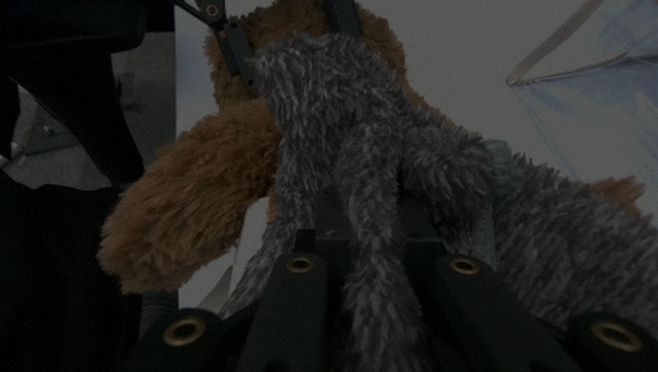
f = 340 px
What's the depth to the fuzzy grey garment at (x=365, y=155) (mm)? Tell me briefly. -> 91 millimeters from the camera.
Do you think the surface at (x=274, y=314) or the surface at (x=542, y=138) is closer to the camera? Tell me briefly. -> That would be the surface at (x=274, y=314).
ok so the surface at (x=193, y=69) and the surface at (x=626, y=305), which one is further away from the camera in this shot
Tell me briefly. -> The surface at (x=193, y=69) sits farther back.
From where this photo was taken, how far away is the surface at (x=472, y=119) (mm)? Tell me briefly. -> I'd estimate 286 millimeters.
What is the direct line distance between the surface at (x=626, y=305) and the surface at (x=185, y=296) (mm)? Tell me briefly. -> My estimate is 223 millimeters.
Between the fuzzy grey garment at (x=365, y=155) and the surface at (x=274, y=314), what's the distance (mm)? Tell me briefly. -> Roughly 49 millimeters in a straight line.
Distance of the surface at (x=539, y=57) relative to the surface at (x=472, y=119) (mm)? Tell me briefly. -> Approximately 70 millimeters.
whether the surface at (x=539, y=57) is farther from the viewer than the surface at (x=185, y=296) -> Yes
